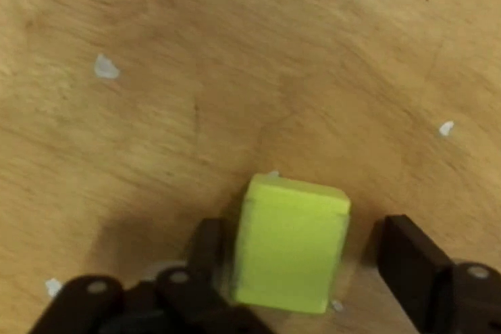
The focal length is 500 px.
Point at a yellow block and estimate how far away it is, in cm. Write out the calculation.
Pixel: (292, 251)
Opposite edges: (235, 231), (339, 259)
Size in the image = √((339 − 235)² + (259 − 231)²) = 108 px
Actual size ≈ 3.4 cm
Depth = focal length × actual size ÷ size in the image = 500 × 3.4 ÷ 108 = 15.7 cm
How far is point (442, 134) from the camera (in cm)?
17.1
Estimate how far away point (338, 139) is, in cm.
17.0
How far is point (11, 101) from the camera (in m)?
0.162
